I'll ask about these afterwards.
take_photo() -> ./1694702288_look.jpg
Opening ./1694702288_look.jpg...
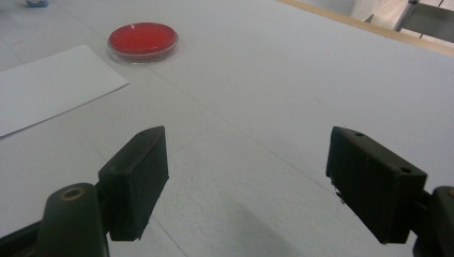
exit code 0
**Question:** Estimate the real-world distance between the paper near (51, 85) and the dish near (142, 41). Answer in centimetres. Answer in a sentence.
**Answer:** The direct distance between the paper near (51, 85) and the dish near (142, 41) works out to 10.3 cm.

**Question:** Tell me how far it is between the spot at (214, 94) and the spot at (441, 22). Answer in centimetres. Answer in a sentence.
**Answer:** In the real scene, the spot at (214, 94) and the spot at (441, 22) are separated by 160.9 cm, point to point.

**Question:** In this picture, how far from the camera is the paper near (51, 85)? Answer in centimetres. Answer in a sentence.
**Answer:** The paper near (51, 85) is at a depth of 22.1 cm.

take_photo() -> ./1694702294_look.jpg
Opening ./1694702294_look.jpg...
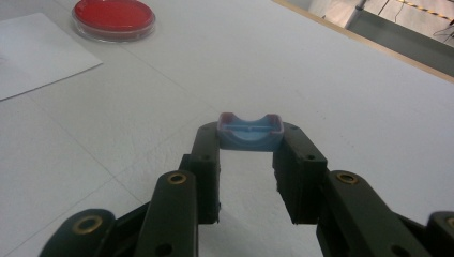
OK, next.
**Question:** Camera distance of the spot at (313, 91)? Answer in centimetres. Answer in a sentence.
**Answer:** The distance from the camera to the spot at (313, 91) comes out to 24.3 cm.

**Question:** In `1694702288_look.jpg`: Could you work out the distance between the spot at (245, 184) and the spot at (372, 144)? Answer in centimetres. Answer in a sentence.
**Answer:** The 3D distance between the spot at (245, 184) and the spot at (372, 144) comes to 9.0 cm.

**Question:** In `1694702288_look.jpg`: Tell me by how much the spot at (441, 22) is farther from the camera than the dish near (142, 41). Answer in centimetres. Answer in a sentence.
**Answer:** The depth gap between the dish near (142, 41) and the farther spot at (441, 22) is 95.6 cm.

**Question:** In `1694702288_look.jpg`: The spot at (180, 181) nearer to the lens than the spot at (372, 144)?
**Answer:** no

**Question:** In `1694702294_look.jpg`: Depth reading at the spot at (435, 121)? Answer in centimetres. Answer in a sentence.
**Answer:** Measured from the camera, the spot at (435, 121) is 25.6 cm away.

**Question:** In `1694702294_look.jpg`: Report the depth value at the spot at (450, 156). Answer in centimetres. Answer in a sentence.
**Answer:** The depth at the spot at (450, 156) is 21.9 cm.

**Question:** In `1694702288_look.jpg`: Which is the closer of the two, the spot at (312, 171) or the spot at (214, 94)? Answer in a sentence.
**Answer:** From the camera's viewpoint, the closer of the spot at (312, 171) and the spot at (214, 94) is the spot at (312, 171).

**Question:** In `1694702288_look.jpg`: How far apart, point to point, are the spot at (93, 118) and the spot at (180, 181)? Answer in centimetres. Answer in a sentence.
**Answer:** In the real scene, the spot at (93, 118) and the spot at (180, 181) are separated by 9.9 cm, point to point.

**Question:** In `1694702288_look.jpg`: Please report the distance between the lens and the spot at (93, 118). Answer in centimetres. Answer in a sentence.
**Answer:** The depth of the spot at (93, 118) is 19.3 cm.

